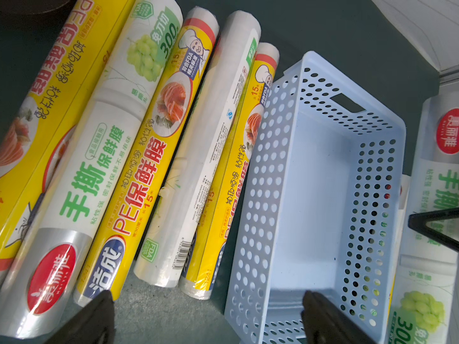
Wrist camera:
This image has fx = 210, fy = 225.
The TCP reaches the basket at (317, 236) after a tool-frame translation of 7.3 inches right, 6.2 inches down and 9.2 inches forward.
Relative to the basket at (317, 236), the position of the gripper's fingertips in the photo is lower.
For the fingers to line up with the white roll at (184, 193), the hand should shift 1.1 inches left.
